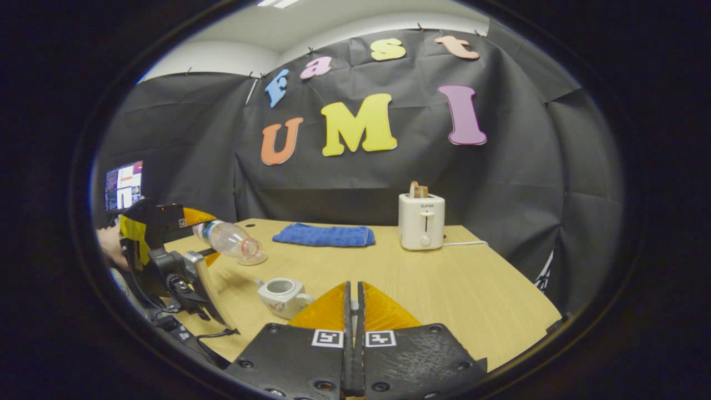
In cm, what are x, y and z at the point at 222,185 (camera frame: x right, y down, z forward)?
(-93.5, -14.7, 96.3)

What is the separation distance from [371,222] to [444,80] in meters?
0.793

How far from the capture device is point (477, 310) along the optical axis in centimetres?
18.2

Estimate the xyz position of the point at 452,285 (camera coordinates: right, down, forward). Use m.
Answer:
(0.185, 0.180, 0.275)

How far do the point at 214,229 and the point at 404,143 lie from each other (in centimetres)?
66.6

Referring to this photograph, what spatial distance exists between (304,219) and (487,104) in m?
1.027

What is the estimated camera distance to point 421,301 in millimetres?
247

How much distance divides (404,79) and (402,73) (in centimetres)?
5.8

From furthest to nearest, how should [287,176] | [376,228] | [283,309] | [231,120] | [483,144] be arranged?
[231,120] → [287,176] → [376,228] → [483,144] → [283,309]

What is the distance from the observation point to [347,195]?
75.0 centimetres

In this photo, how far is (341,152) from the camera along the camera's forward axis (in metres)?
0.750

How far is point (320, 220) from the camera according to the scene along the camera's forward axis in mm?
823

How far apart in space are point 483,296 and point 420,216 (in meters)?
0.284

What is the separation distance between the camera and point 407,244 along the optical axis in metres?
0.479

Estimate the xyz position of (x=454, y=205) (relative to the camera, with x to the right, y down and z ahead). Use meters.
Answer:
(0.379, 0.004, 0.623)

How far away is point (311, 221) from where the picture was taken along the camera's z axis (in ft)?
2.754

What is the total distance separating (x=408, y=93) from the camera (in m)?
0.591

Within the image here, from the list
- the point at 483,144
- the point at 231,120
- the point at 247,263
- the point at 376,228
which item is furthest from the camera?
the point at 231,120

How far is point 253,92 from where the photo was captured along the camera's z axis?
1015mm

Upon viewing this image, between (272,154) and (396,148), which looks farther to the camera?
(272,154)

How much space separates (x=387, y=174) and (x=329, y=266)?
45.2cm

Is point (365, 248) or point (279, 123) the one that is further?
point (279, 123)

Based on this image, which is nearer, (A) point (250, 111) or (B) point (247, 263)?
(B) point (247, 263)
